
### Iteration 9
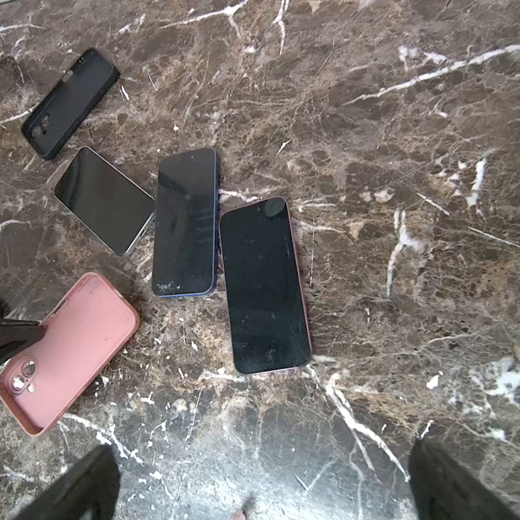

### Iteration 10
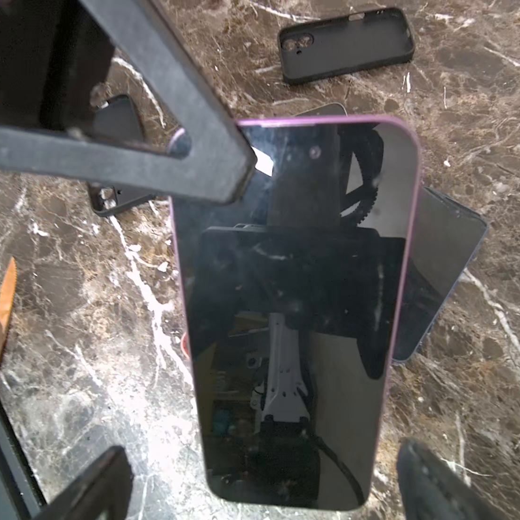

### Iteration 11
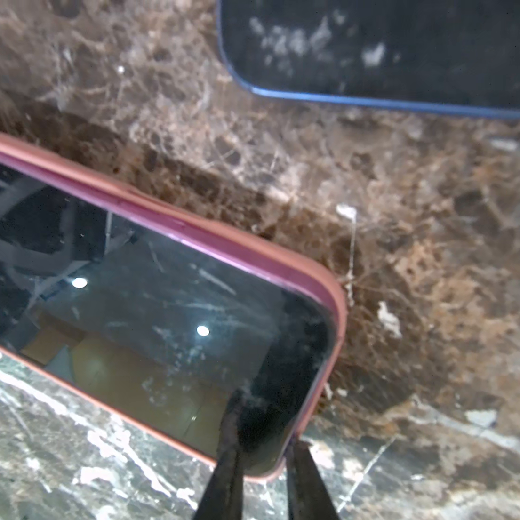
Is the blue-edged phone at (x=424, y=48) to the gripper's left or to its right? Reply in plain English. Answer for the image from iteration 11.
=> Right, judging by the image.
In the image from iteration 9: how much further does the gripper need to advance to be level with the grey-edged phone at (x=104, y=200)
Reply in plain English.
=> I'd say 30.2 centimeters.
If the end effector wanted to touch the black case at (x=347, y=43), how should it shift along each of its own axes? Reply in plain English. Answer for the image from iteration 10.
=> That's 10.0 centimeters to the right, 15.2 centimeters up and 38.2 centimeters forward.
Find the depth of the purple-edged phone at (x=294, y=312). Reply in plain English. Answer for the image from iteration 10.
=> Somewhere near 10.4 centimeters.
